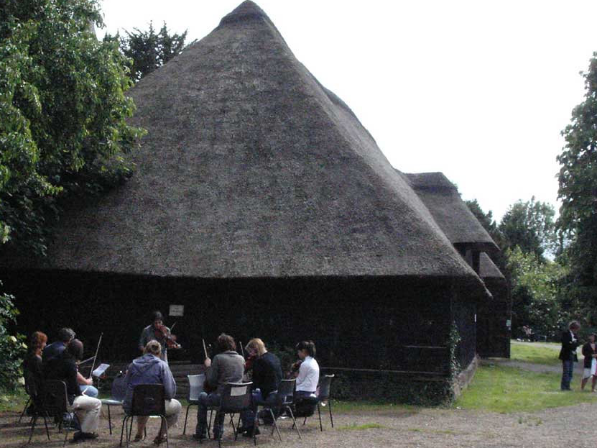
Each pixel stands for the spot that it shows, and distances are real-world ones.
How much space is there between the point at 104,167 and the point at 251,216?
367 cm

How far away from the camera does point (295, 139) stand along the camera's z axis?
56.9ft

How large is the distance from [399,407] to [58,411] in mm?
6888

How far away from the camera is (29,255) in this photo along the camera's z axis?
14.9 m

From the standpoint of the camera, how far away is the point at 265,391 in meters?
10.0

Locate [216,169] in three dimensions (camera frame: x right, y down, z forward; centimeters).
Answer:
(-198, -132, 1705)

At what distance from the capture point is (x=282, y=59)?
2061 cm

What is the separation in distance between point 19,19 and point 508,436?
11363 millimetres

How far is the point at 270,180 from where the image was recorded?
16.4 meters

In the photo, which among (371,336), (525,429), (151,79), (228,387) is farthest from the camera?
(151,79)

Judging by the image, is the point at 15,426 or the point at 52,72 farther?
the point at 52,72

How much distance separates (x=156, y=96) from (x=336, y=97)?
28.2 feet

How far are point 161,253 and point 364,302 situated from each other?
4.43 m

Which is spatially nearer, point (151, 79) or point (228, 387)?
point (228, 387)

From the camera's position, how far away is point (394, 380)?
1442cm

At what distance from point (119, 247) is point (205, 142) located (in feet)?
13.4

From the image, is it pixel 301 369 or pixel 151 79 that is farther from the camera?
pixel 151 79

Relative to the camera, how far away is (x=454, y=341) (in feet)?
47.2

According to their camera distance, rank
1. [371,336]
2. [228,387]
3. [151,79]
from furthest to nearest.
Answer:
1. [151,79]
2. [371,336]
3. [228,387]

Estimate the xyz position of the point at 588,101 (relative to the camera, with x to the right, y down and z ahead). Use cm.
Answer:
(1140, -484, 2806)

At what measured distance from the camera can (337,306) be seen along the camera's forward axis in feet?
48.9

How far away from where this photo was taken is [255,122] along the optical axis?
59.6 feet

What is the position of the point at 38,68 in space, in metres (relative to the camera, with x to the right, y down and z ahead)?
(-4.53, -2.70, 12.22)
